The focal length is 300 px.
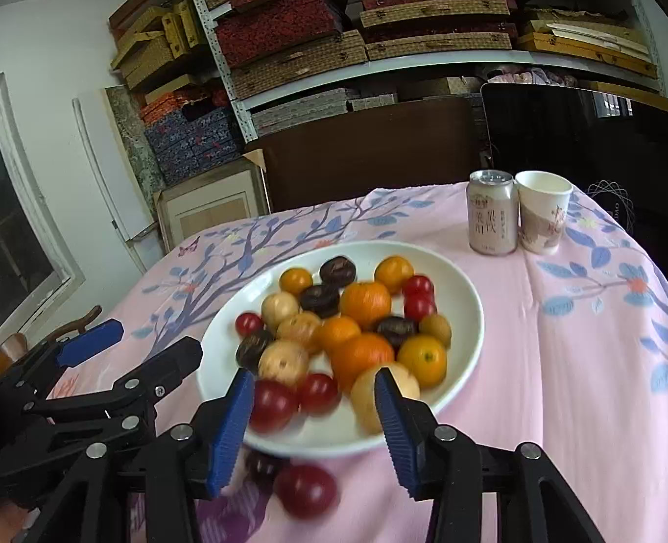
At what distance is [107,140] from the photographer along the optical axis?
1.059 m

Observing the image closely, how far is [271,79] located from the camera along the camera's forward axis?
97.2 cm

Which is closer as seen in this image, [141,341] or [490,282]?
[490,282]

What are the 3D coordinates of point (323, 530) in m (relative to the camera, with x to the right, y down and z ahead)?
(-0.003, 0.158, 0.136)

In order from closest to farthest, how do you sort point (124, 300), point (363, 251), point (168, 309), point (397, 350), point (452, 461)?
point (452, 461) < point (397, 350) < point (363, 251) < point (168, 309) < point (124, 300)

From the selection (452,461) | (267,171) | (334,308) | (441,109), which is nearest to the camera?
(452,461)

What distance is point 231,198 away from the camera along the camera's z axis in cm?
121.0

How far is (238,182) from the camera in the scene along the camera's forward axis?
1.176 m

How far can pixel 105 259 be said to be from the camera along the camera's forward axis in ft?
3.641

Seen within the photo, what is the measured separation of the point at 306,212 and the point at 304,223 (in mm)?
54

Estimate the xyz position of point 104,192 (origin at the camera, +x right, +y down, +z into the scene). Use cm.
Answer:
(-106.9, -40.4, 109.0)

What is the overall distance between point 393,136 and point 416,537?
1.094 metres

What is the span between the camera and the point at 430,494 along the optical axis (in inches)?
2.39

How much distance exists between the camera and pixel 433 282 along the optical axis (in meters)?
0.286

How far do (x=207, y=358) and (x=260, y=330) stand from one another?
58 millimetres

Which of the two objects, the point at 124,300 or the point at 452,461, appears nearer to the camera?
the point at 452,461

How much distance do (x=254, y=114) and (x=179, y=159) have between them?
1.664 feet

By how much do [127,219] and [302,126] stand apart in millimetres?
954

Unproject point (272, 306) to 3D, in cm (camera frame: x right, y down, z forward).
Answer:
(-5.9, 3.3, 28.5)

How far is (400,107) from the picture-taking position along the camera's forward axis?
0.937 metres

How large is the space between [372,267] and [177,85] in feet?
4.948

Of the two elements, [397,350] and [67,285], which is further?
[67,285]

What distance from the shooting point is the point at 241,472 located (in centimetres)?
18.1
